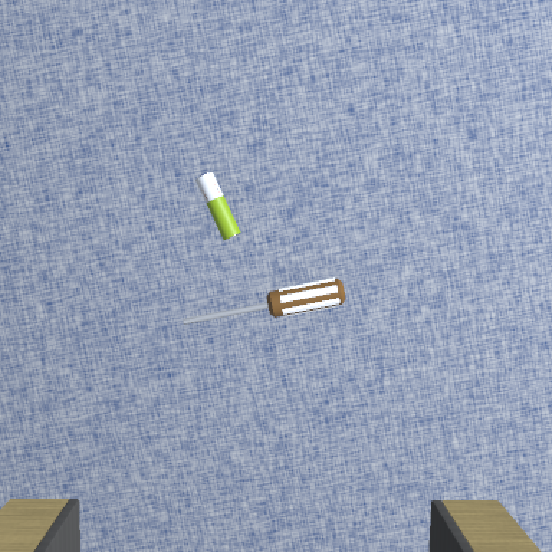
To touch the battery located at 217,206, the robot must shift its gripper 30 mm to the left, 74 mm up and 295 mm forward.
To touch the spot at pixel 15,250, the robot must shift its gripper 188 mm to the left, 40 mm up and 312 mm forward.
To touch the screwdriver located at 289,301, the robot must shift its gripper 23 mm to the right, 4 mm up and 286 mm forward.
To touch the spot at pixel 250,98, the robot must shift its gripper 6 mm to the left, 155 mm up and 311 mm forward.
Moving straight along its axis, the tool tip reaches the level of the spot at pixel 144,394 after 307 mm.
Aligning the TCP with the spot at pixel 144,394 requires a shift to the left.
